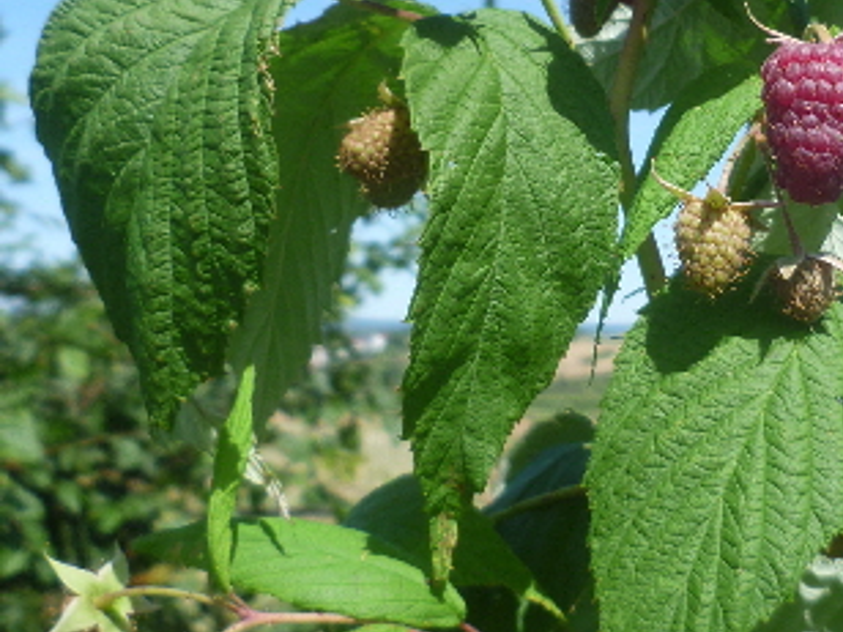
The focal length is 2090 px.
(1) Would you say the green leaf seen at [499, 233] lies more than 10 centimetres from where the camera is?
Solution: yes
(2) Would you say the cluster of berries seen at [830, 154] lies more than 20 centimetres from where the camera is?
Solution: yes
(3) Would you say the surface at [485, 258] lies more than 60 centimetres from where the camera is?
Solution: no
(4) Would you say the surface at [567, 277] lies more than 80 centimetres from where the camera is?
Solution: no
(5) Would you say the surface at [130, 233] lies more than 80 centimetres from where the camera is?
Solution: no
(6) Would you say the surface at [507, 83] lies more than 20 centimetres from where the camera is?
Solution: yes
